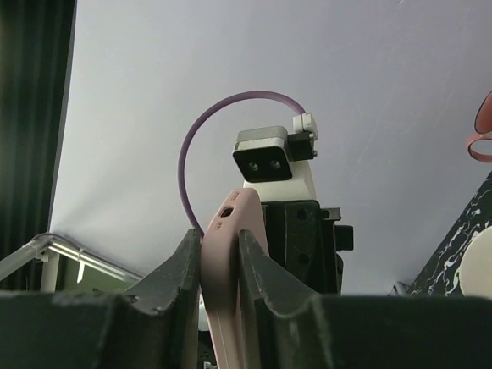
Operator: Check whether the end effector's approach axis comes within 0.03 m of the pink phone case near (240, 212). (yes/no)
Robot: yes
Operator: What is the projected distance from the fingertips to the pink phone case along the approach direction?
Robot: 0.006 m
